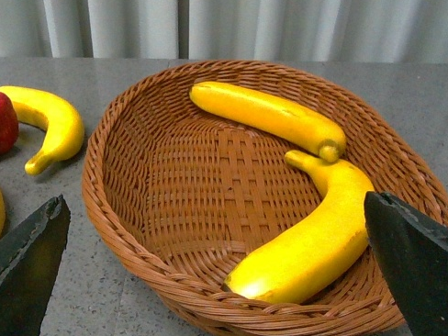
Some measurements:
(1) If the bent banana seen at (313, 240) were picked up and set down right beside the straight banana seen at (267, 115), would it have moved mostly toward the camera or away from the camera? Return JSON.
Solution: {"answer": "away from the camera"}
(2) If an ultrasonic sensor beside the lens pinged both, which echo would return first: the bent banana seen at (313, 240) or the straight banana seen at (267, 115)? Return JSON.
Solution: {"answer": "the bent banana"}
